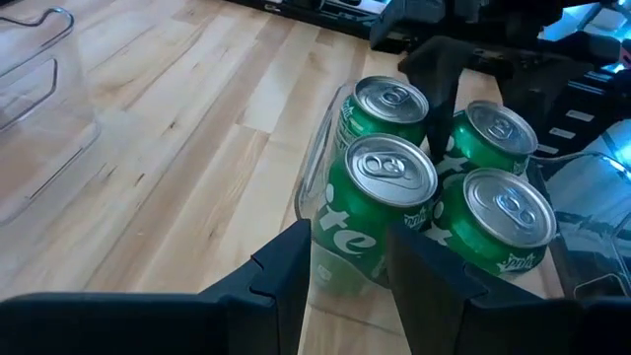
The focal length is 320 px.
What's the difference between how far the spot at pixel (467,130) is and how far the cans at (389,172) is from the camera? 38mm
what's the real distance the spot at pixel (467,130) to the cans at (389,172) 79mm
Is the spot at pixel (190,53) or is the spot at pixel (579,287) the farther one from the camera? the spot at pixel (190,53)
